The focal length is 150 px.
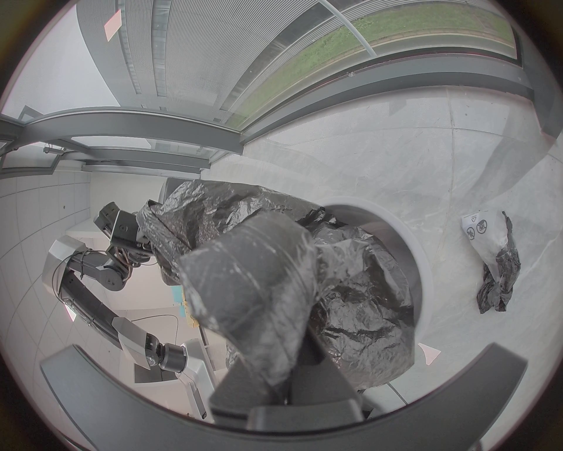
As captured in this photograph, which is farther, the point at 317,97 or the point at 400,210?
the point at 317,97

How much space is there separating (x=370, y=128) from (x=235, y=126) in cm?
89.4

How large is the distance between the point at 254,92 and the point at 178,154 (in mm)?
2098

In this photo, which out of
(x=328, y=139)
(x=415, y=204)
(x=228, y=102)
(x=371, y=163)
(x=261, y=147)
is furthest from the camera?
(x=261, y=147)

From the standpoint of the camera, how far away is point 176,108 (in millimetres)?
638

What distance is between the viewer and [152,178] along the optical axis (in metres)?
2.63

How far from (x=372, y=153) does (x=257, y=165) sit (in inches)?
26.30

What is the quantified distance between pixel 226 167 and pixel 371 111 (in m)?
1.37

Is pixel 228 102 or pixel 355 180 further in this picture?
pixel 228 102

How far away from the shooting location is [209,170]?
7.349ft

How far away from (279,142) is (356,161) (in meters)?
0.43

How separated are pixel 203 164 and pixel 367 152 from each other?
8.152ft

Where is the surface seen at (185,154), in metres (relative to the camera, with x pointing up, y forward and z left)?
(1.085, 1.946, 1.452)

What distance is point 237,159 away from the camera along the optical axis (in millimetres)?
1160

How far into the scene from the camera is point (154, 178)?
104.58 inches

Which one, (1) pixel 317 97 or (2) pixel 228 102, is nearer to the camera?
(1) pixel 317 97

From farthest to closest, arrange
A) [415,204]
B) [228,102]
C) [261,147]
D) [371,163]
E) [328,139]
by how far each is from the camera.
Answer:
[261,147] > [228,102] > [328,139] > [371,163] > [415,204]

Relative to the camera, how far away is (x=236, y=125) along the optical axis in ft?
2.91

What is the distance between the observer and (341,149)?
0.42 metres

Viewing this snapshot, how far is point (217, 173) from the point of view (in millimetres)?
1725

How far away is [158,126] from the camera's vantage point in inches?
26.52

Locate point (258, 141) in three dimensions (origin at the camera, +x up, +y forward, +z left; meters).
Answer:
(0.519, 0.859, 0.140)

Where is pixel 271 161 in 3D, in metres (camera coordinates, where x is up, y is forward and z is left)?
(0.326, 0.730, 0.049)
